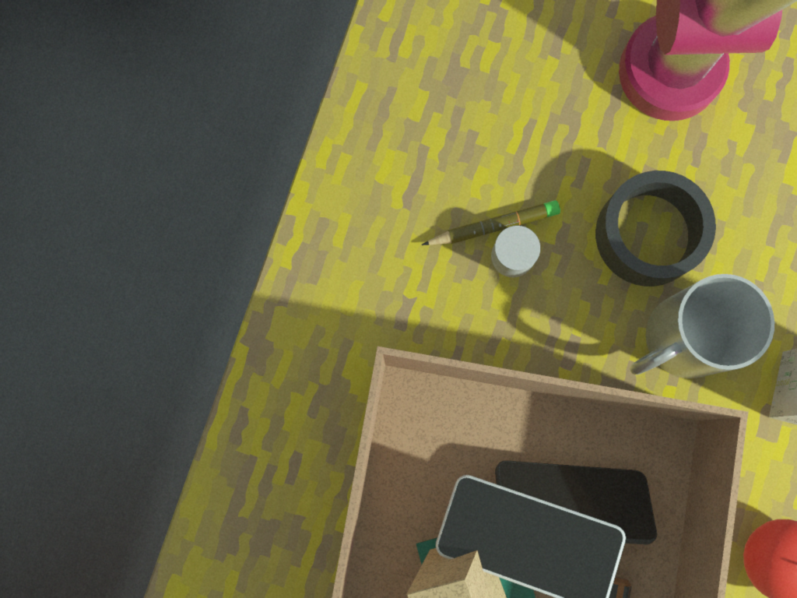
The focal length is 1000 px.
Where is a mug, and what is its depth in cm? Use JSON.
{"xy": [710, 327], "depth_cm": 92.6}
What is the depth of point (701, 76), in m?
0.90
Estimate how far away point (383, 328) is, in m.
0.93
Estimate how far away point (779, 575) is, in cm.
83.8
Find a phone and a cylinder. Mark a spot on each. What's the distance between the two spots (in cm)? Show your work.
Phone: at (531, 540), depth ≈ 82.7 cm
Cylinder: at (515, 251), depth ≈ 89.9 cm
Gap across the image ≈ 24.1 cm
Depth gap = 89.9 - 82.7 = 7.2 cm
Straight-line distance = √(gap across the image² + depth gap²) = √(24.1² + 7.2²) = 25.2 cm
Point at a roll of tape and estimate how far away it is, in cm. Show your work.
Position in the image: (682, 202)
Edge pixels: (602, 259), (706, 196)
Size in the image = √((706 - 602)² + (259 - 196)²) = 122 px
True size ≈ 10.7 cm
Depth = focal length × true size / size in the image = 1000 × 10.7 / 122 = 87.7 cm
